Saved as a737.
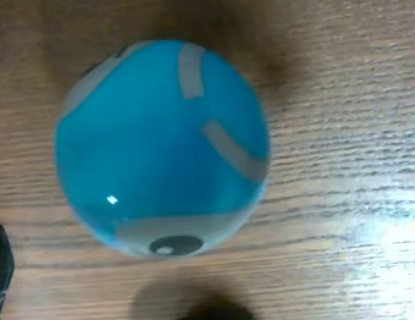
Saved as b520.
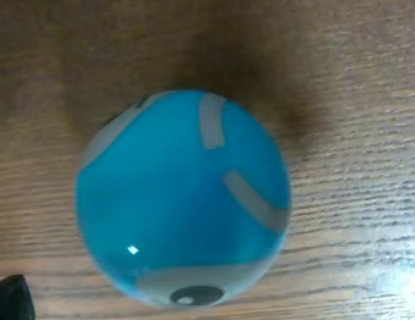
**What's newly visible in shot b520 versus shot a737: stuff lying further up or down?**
Up

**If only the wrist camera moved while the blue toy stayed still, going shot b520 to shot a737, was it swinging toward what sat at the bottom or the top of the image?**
The bottom

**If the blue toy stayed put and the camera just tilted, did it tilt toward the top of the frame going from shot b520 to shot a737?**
No

